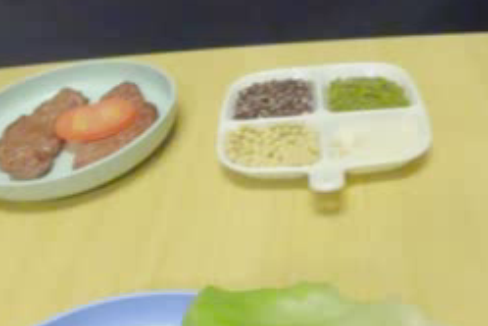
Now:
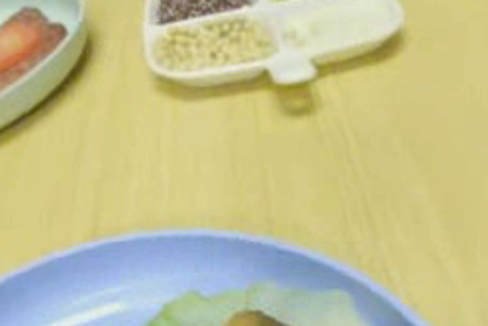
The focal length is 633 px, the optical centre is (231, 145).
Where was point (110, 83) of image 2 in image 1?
[186, 162]
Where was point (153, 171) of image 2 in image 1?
[206, 244]
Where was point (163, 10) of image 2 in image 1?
[239, 106]
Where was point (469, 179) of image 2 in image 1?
[440, 285]
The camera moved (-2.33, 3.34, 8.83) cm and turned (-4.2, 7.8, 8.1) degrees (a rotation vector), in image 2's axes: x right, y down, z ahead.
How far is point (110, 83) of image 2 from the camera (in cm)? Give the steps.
Match in image 1: (186, 162)
Lens distortion: too large to triangulate
Depth by eye ~ 38.3 cm
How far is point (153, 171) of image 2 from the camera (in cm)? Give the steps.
Match in image 1: (206, 244)
Lens distortion: too large to triangulate
Depth by eye ~ 30.4 cm
